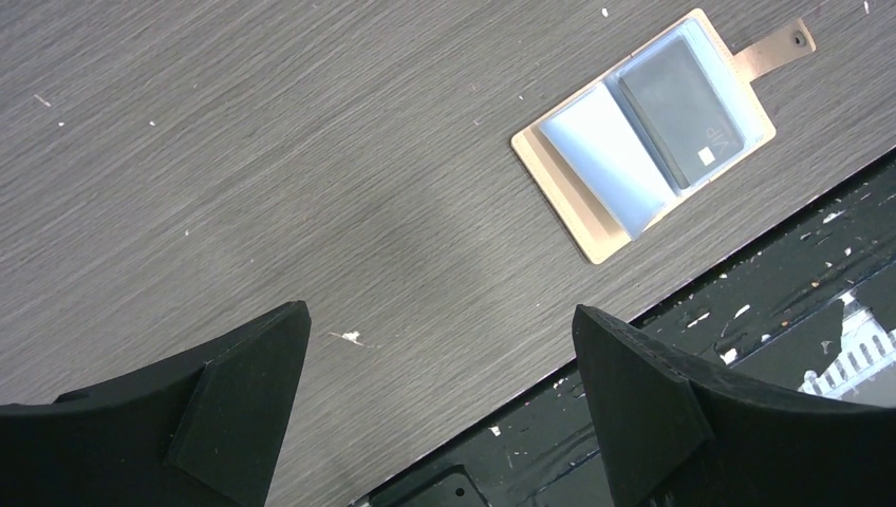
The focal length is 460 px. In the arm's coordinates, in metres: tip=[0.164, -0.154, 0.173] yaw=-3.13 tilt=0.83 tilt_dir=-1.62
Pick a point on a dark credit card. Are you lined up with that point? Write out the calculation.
Dark credit card: pixel (679, 110)
Spot straight below the gripper: (426, 272)
Error right in the picture ≈ 0.167 m
Error up in the picture ≈ 0.108 m
Picture right, in the arm's axes = (cos(yaw), sin(yaw)) = (cos(-3.13), sin(-3.13)) = (-1.000, -0.012)
Picture up, in the arm's axes = (-sin(yaw), cos(yaw)) = (0.012, -1.000)
Move = error right × picture right + error up × picture up = 0.167 × (-1.000, -0.012) + 0.108 × (0.012, -1.000) = (-0.166, -0.110) m
New position = tip + move = (0.164, -0.154) + (-0.166, -0.110) = (-0.002, -0.264) m
Length of the move = √((-0.166)² + (-0.110)²) = 0.199 m
Lined up (within 0.02 m)? 0.199 ≥ 0.02, so no
